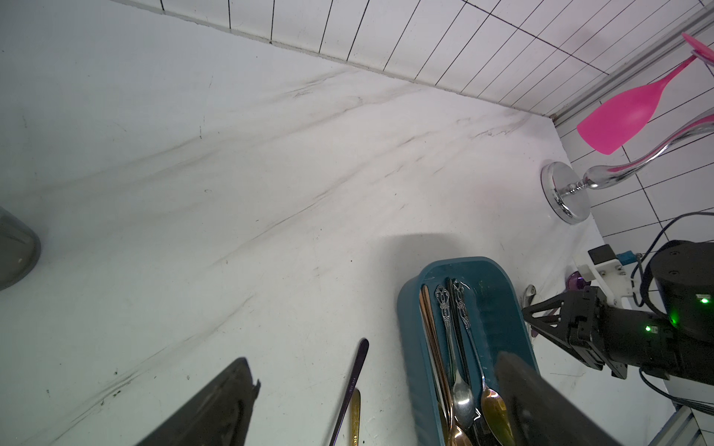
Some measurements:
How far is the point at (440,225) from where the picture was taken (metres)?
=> 0.408
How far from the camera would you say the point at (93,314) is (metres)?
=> 0.209
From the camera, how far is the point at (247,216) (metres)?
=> 0.285
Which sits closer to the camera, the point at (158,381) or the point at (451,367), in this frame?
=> point at (158,381)
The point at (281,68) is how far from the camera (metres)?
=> 0.369
